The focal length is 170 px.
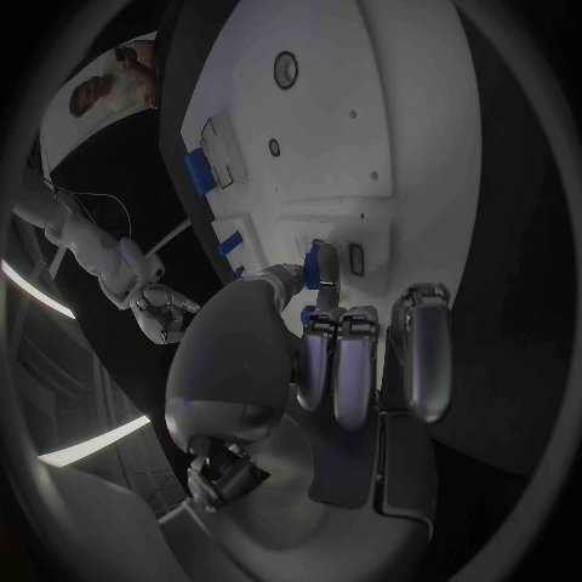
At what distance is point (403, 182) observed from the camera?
3.01 inches

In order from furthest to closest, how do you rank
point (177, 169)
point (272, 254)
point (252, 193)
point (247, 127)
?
point (177, 169)
point (272, 254)
point (252, 193)
point (247, 127)

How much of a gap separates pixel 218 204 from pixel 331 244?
23.5 cm

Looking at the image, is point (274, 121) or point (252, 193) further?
point (252, 193)

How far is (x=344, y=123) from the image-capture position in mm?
73

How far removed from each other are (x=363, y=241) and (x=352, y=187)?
33 mm

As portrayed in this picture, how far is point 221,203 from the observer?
25.6 cm

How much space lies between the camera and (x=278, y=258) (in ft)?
0.74

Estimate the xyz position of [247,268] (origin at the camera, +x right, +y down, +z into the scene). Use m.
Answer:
(-0.084, -0.035, 0.293)

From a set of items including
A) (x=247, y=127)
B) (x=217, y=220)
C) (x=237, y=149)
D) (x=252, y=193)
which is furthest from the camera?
(x=217, y=220)

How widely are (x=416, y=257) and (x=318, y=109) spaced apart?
101 mm

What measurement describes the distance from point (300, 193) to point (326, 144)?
0.04 metres

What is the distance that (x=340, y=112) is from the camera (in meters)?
0.07

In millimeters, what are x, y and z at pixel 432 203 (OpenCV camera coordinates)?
(80, -41, 69)

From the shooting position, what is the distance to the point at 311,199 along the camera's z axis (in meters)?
0.13

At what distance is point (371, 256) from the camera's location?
11.2 centimetres

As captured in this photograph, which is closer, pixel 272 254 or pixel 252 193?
pixel 252 193

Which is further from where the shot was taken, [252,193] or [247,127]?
[252,193]

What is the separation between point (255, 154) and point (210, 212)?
26.1 cm

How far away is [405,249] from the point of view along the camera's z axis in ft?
0.32

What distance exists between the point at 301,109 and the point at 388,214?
0.265ft

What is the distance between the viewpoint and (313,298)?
219mm

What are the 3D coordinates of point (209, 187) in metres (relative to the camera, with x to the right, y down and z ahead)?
(-0.134, -0.132, 0.219)
